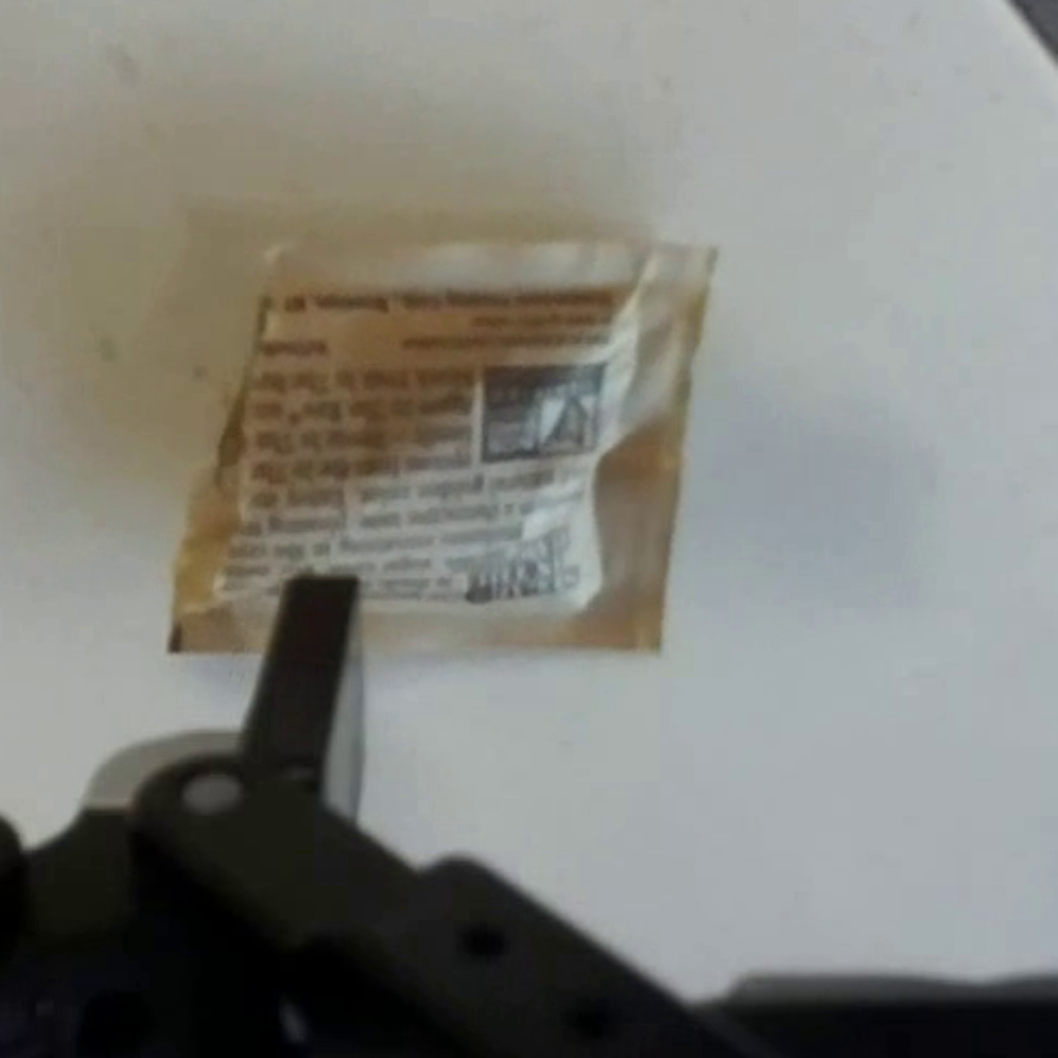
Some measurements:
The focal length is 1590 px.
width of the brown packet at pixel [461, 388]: 0.050 m
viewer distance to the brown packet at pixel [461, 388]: 0.163 m
